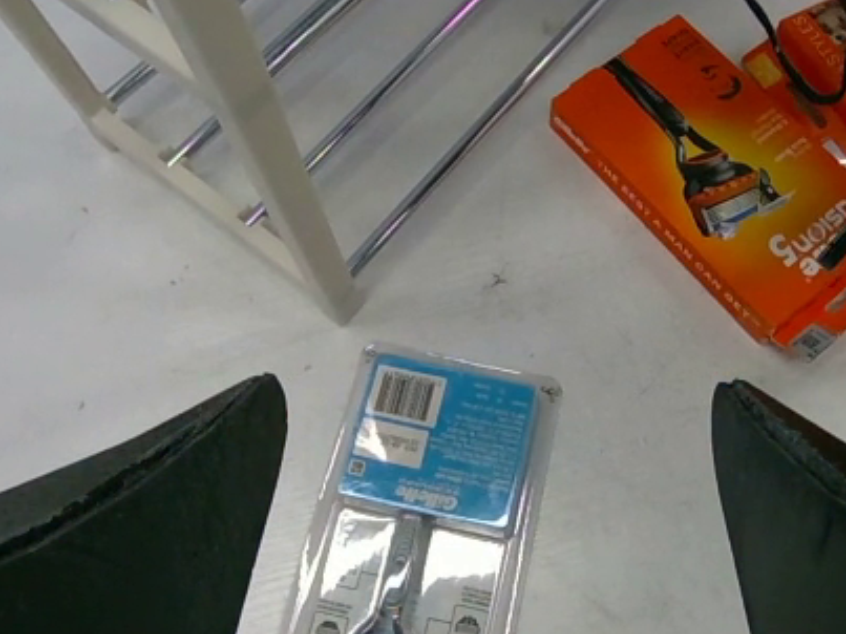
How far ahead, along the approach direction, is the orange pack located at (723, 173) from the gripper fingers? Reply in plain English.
Along where the gripper points, the separation between its tips and the orange pack located at (723, 173) is 0.251 m.

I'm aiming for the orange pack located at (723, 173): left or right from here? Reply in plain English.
To bring the tool in line with the orange pack located at (723, 173), nudge it right.

